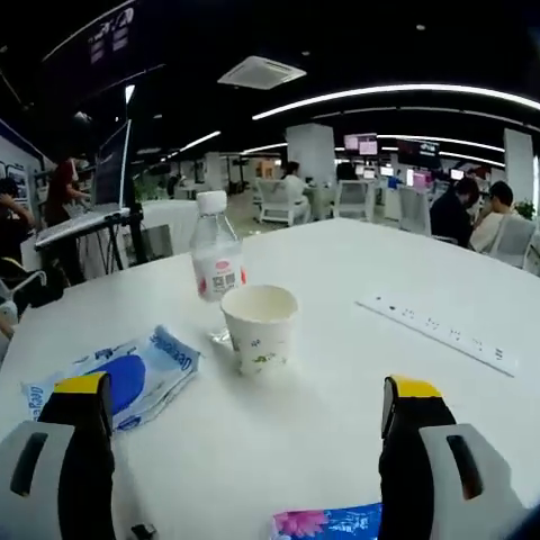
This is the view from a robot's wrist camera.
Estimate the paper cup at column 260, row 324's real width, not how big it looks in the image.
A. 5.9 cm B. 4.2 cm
A
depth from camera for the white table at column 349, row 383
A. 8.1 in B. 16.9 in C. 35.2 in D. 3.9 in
A
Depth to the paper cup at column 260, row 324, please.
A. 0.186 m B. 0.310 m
A
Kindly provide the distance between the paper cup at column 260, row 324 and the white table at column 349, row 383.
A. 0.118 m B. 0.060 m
A
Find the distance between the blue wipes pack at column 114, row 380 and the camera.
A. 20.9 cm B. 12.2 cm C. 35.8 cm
A
